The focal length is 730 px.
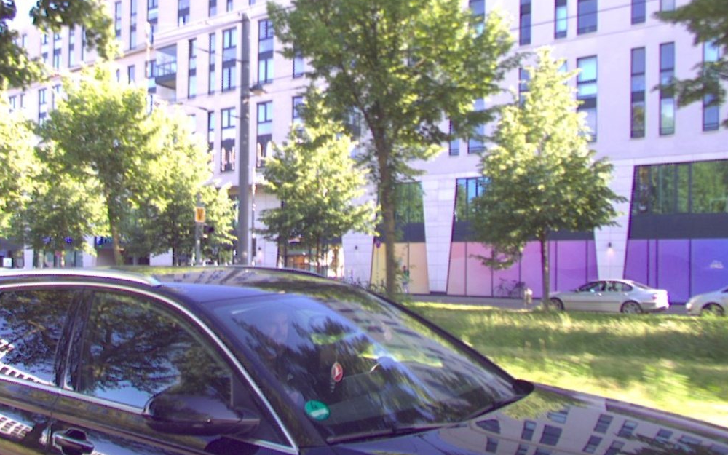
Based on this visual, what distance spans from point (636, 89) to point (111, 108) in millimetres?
28316

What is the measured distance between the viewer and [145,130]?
24.3 meters

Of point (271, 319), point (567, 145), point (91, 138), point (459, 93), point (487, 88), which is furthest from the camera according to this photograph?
point (567, 145)

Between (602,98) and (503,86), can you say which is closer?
(503,86)

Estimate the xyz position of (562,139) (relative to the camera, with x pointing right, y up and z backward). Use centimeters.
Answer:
(692, 305, -2797)

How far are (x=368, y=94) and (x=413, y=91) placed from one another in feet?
3.71

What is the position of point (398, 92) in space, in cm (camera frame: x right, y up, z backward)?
(75, 316, -1811)

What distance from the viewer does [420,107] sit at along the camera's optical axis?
1862 cm

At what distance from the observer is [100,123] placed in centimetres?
2223

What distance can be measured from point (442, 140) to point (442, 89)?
5.17ft

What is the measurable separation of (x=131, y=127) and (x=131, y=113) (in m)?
0.49

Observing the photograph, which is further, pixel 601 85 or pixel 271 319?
pixel 601 85

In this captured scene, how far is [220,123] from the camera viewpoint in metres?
52.2

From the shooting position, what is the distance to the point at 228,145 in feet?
170

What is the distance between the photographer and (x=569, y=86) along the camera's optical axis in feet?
95.1

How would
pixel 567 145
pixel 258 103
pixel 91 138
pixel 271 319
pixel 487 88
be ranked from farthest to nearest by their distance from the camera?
pixel 258 103 → pixel 567 145 → pixel 91 138 → pixel 487 88 → pixel 271 319

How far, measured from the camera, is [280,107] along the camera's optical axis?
49.2 metres

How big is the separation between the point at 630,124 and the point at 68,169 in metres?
28.8

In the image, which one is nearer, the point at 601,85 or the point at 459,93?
the point at 459,93

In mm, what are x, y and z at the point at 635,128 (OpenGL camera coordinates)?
(13439, 4835, -40373)

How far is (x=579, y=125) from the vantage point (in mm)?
28617

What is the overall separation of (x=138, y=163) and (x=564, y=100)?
1588cm

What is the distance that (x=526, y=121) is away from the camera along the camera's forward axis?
1139 inches
